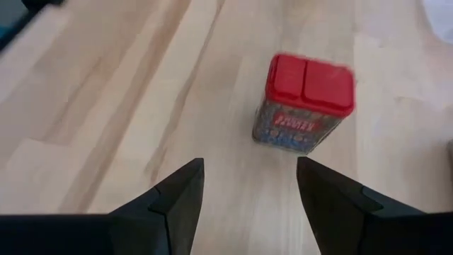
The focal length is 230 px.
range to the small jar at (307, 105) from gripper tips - 3.1 in
